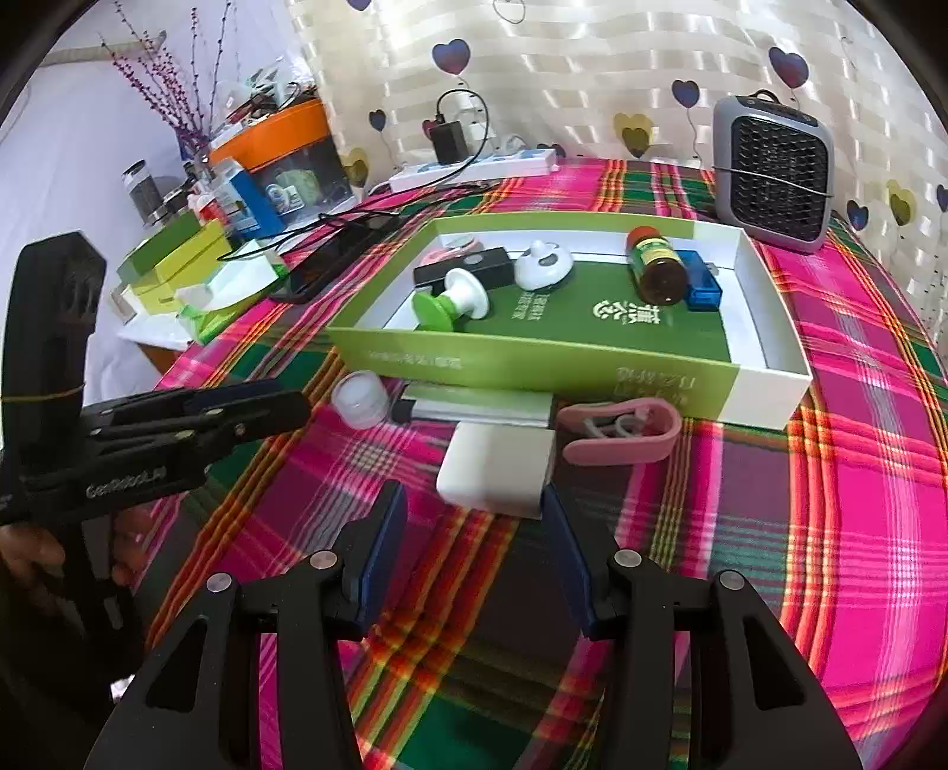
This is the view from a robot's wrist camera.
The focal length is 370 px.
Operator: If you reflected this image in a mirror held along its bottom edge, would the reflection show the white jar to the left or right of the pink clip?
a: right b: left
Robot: b
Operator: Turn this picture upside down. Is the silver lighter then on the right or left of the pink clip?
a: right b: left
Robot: a
